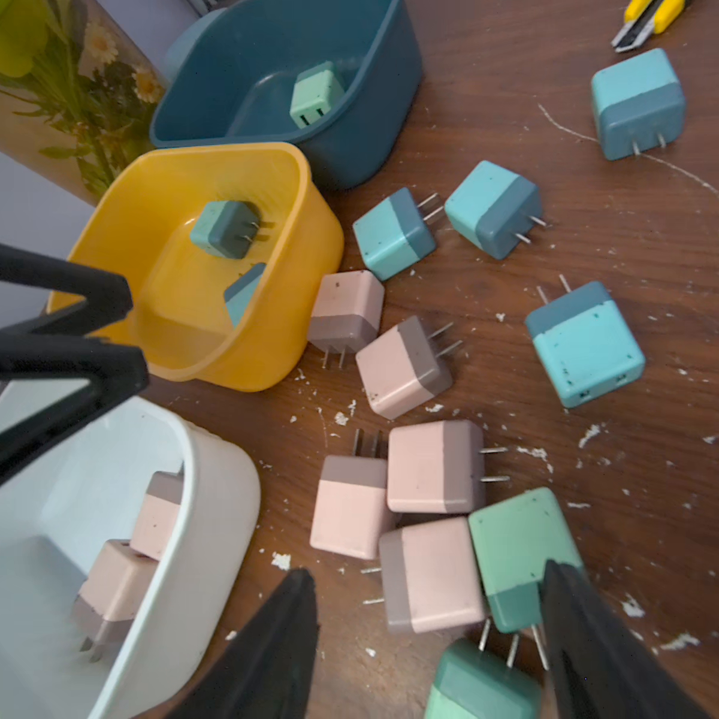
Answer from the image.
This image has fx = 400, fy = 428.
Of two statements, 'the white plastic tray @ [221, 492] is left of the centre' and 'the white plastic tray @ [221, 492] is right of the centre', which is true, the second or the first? the first
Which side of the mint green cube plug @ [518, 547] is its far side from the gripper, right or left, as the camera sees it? right
